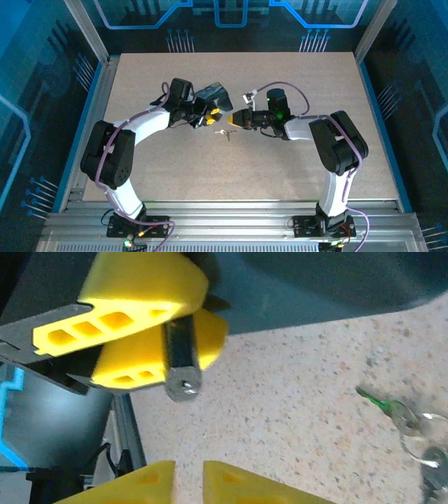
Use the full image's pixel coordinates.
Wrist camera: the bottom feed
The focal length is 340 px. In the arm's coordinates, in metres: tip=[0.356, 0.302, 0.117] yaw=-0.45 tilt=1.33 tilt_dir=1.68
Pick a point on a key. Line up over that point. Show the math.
Key: at (429, 478)
Where the gripper would land: (437, 493)
Offset right in the image ≈ -0.001 m
Offset up in the image ≈ 0.006 m
Image right, in the arm's axes = (cos(yaw), sin(yaw)) = (cos(-0.45), sin(-0.45)) = (0.900, -0.435)
Image up, in the arm's axes = (-sin(yaw), cos(yaw)) = (0.435, 0.900)
Move = offset right × image right + offset up × image up = -0.001 × (0.900, -0.435) + 0.006 × (0.435, 0.900) = (0.002, 0.006) m
New position = tip + move = (0.356, 0.302) + (0.002, 0.006) = (0.358, 0.308) m
Length of the move = √(0.002² + 0.006²) = 0.006 m
Lined up before moving (within 0.02 m)? 0.006 < 0.02, so yes
